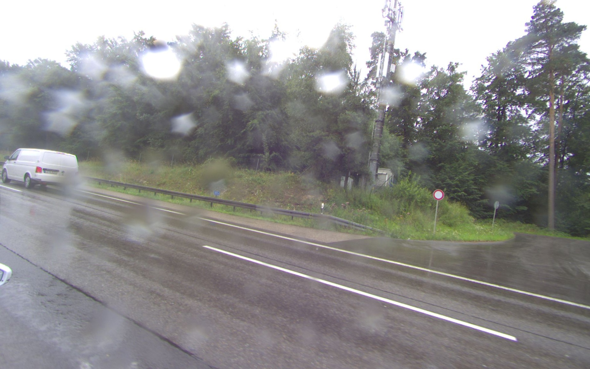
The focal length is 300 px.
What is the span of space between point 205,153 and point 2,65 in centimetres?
6824

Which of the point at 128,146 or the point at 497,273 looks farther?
the point at 128,146

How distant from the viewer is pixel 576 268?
1172 cm

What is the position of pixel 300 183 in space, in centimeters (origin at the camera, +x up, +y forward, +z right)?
(60, 2008, 29)

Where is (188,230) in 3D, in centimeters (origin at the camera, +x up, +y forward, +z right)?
(-110, 917, -326)

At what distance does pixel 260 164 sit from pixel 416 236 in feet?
49.8

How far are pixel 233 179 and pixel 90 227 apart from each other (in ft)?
48.4

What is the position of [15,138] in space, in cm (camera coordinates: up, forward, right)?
(924, 5362, -4966)

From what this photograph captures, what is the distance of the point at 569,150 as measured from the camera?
46022 mm

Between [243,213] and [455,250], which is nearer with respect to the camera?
[455,250]

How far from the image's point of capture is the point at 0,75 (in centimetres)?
6377

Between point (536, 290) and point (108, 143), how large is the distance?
44.2m

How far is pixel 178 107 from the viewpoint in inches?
1205

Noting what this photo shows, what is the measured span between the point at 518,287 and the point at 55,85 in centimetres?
6138

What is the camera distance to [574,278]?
9.88m

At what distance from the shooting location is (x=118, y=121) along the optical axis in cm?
3636

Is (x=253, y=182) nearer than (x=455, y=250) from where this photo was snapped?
No

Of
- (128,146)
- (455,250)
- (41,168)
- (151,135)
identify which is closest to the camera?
(455,250)

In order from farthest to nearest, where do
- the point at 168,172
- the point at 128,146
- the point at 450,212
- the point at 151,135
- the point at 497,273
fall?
the point at 128,146, the point at 151,135, the point at 168,172, the point at 450,212, the point at 497,273

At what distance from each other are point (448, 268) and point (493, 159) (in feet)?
134

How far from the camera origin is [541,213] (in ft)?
166

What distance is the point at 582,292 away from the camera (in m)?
7.89

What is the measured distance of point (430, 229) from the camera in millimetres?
16563
